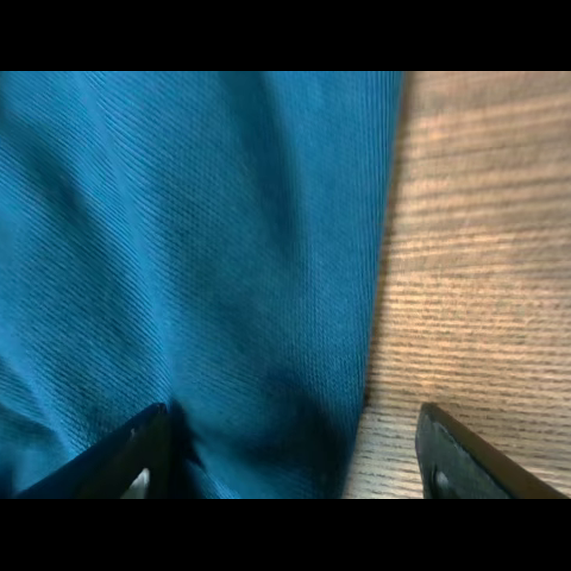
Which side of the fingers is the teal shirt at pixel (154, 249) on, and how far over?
It comes to 0.034 metres left.
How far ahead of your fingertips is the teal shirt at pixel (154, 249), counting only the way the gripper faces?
0.018 metres.
